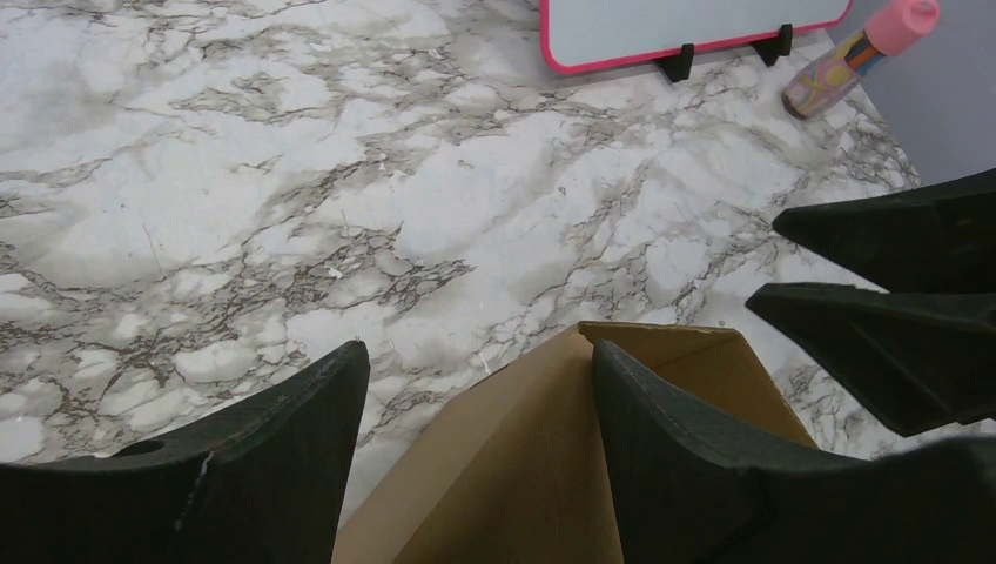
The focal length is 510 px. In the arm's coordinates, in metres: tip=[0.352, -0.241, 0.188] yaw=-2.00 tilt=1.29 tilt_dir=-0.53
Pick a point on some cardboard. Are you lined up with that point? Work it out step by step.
Cardboard: at (492, 494)
Where the gripper would land if lowered straight down: (396, 429)
Gap right in the picture ≈ 0.002 m
Gap up in the picture ≈ -0.039 m
Picture right, in the arm's axes = (cos(yaw), sin(yaw)) = (cos(-2.00), sin(-2.00)) = (-0.416, -0.909)
Picture up, in the arm's axes = (-sin(yaw), cos(yaw)) = (0.909, -0.416)
Move = gap right × picture right + gap up × picture up = 0.002 × (-0.416, -0.909) + (-0.039) × (0.909, -0.416) = (-0.036, 0.014) m
Target = tip + move = (0.352, -0.241) + (-0.036, 0.014) = (0.316, -0.227) m
Distance to move = √((-0.036)² + 0.014²) = 0.039 m
Lined up (within 0.02 m)? 0.039 ≥ 0.02, so no
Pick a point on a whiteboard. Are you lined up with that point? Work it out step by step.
Whiteboard: at (599, 34)
Where the gripper would land if lowered straight down: (396, 429)
Gap right in the picture ≈ 0.135 m
Gap up in the picture ≈ 0.315 m
Picture right, in the arm's axes = (cos(yaw), sin(yaw)) = (cos(-2.00), sin(-2.00)) = (-0.416, -0.909)
Picture up, in the arm's axes = (-sin(yaw), cos(yaw)) = (0.909, -0.416)
Move = gap right × picture right + gap up × picture up = 0.135 × (-0.416, -0.909) + 0.315 × (0.909, -0.416) = (0.230, -0.254) m
Target = tip + move = (0.352, -0.241) + (0.230, -0.254) = (0.582, -0.495) m
Distance to move = √(0.230² + (-0.254)²) = 0.343 m
Lined up (within 0.02 m)? 0.343 ≥ 0.02, so no
